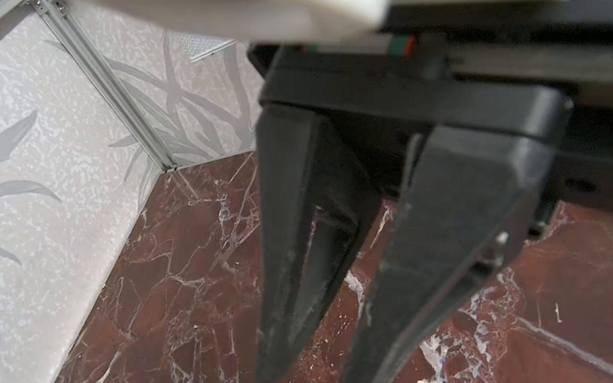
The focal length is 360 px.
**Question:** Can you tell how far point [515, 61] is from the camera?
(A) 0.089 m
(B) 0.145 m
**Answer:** A

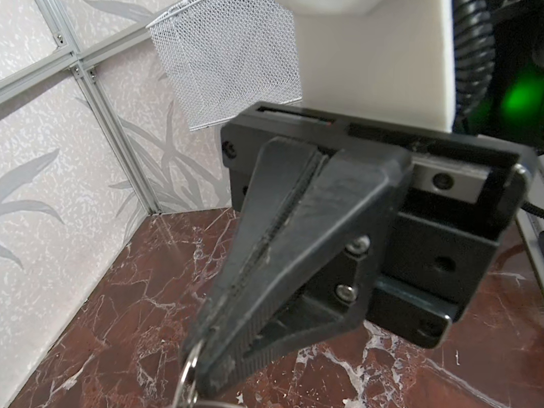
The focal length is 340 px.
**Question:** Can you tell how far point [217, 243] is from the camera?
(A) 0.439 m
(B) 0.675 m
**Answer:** B

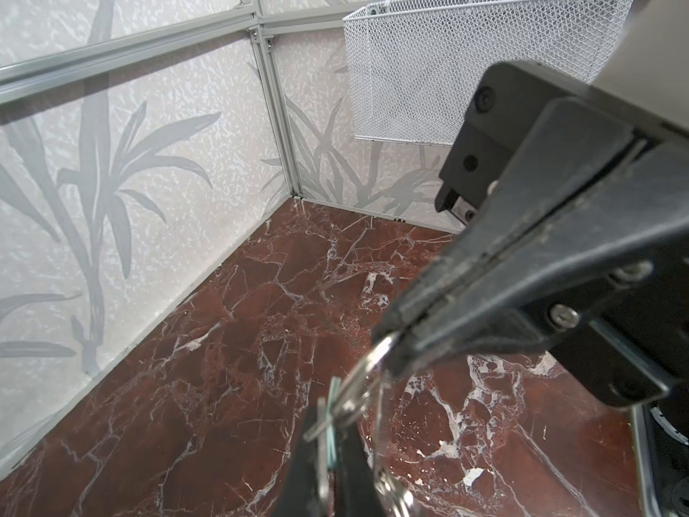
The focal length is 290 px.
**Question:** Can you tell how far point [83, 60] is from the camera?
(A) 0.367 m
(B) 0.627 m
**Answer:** A

